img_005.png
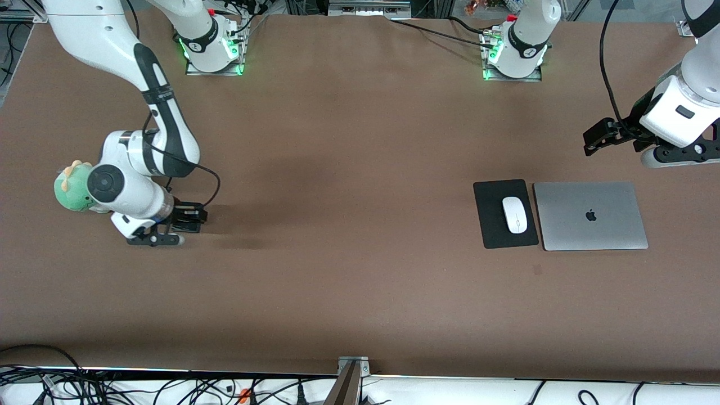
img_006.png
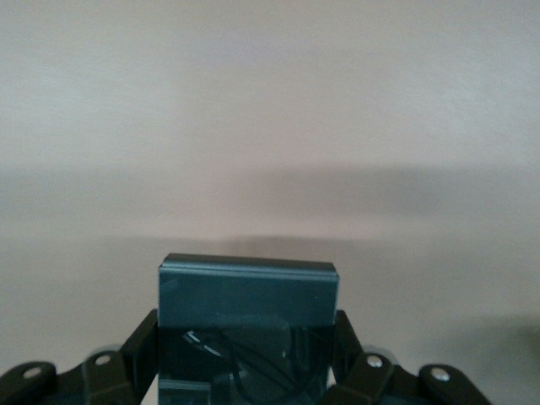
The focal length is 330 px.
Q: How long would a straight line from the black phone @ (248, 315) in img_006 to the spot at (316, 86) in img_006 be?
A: 131mm
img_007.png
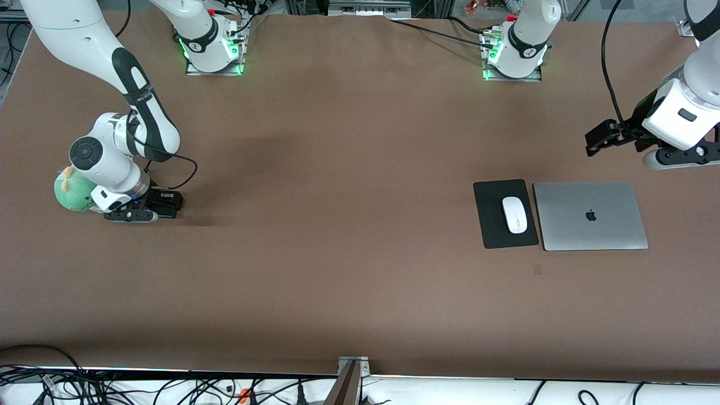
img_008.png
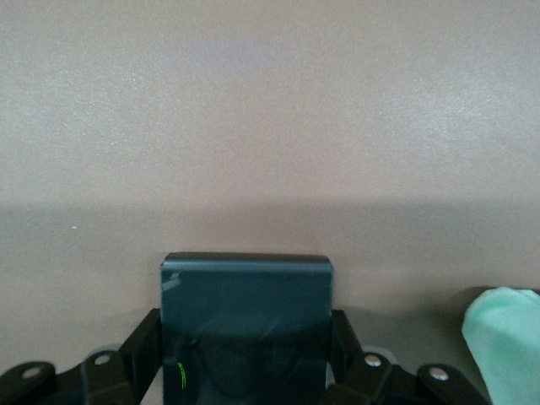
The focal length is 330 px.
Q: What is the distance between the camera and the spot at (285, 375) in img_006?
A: 142mm
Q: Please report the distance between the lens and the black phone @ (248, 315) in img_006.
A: 137mm
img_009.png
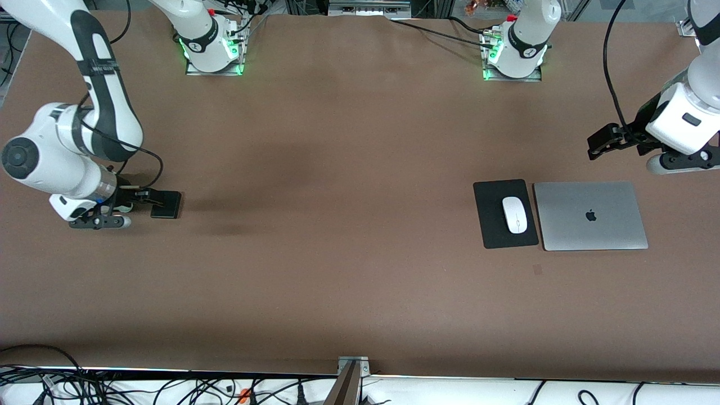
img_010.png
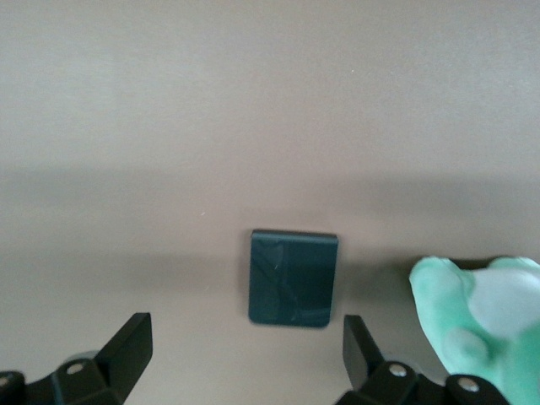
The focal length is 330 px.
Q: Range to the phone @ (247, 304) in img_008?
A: 136mm
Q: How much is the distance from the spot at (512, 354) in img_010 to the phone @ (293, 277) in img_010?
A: 154mm
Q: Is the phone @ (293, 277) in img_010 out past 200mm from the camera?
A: yes
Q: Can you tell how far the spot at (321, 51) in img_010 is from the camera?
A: 245mm
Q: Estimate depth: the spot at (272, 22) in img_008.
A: 139mm
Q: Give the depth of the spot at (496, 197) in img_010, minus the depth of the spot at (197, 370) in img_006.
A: 125mm
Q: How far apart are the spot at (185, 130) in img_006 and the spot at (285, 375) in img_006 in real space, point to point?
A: 140mm
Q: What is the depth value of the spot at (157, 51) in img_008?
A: 138mm
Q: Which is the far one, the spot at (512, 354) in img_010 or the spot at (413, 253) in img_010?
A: the spot at (413, 253) in img_010
